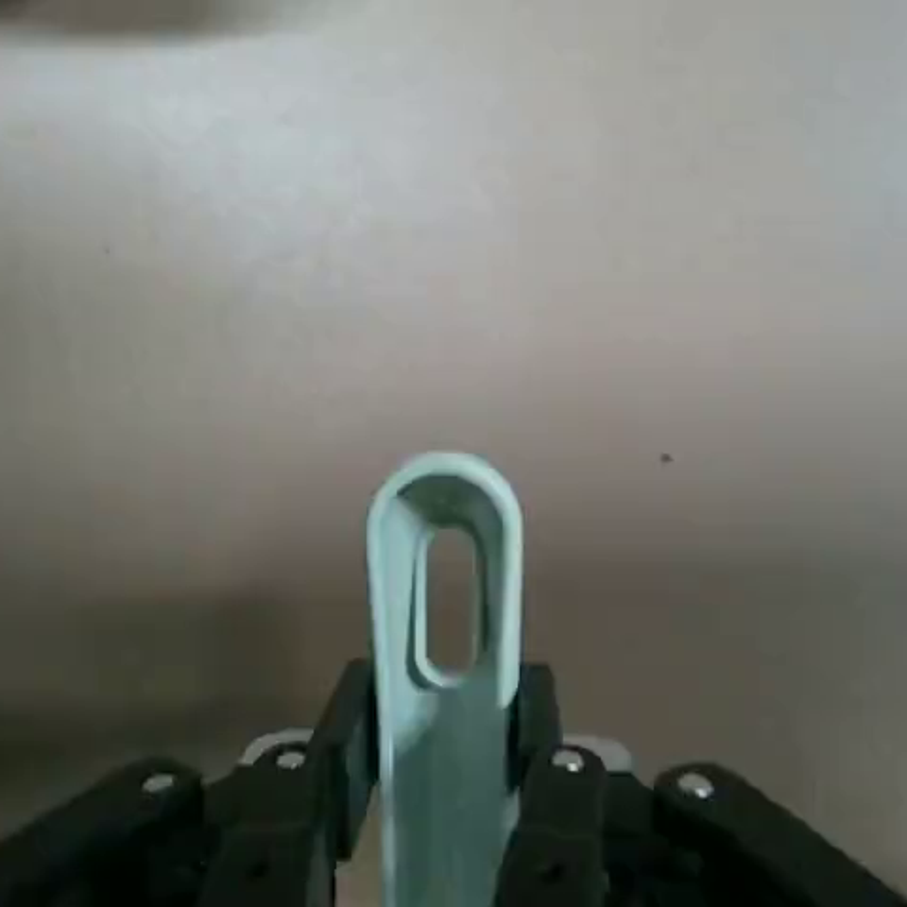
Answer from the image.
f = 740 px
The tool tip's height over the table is 13 cm.
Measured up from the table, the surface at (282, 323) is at 0 cm.
